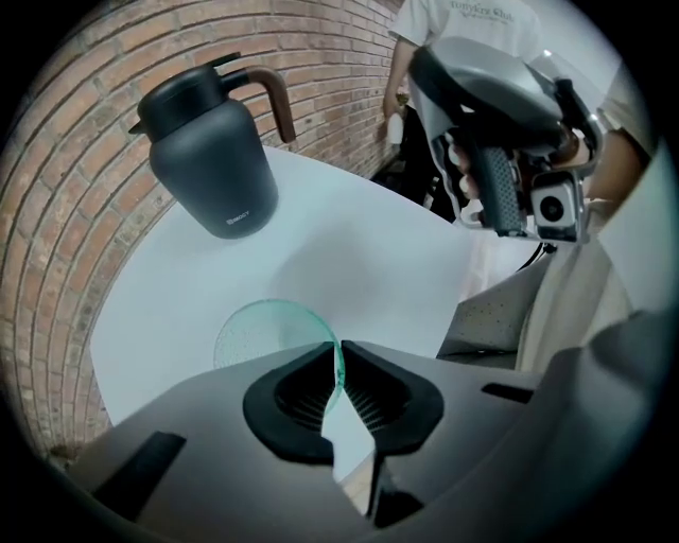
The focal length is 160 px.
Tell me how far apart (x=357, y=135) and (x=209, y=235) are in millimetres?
912

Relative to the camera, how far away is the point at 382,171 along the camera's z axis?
4.385 feet

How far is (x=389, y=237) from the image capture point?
0.229 metres

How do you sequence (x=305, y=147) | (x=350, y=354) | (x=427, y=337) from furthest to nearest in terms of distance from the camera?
(x=305, y=147) > (x=427, y=337) > (x=350, y=354)

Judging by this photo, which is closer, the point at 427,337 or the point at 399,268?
the point at 427,337

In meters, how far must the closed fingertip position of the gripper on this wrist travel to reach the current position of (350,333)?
0.073

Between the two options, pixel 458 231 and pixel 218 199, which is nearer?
pixel 218 199

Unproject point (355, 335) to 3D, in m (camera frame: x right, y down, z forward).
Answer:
(0.021, 0.079, 0.178)

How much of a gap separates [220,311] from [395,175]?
1595 mm

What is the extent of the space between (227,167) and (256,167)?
3.8 centimetres

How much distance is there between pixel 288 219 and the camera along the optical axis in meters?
0.243

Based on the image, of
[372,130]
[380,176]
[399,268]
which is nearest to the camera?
[399,268]

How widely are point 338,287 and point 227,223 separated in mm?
170

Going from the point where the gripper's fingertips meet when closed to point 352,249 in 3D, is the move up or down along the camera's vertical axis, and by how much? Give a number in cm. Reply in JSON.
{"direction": "up", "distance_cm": 7.9}

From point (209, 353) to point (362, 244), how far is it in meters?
0.259

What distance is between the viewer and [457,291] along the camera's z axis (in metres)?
0.197

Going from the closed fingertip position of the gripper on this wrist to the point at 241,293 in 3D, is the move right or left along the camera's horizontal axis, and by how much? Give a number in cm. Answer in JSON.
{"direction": "left", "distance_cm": 13.8}

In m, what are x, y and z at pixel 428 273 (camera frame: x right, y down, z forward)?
(0.127, 0.007, 0.207)

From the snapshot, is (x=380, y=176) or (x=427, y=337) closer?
(x=427, y=337)

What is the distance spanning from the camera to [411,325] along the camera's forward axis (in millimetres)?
181

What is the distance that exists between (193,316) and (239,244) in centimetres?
12.9

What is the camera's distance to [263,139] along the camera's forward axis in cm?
38.4

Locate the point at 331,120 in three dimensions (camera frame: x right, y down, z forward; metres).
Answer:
(-0.026, -0.630, 0.538)

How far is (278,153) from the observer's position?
32.9 centimetres

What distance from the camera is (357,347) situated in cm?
9.6

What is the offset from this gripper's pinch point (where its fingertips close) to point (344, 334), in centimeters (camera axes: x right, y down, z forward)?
(0.0, 2.5, 6.9)

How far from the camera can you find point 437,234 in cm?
23.2
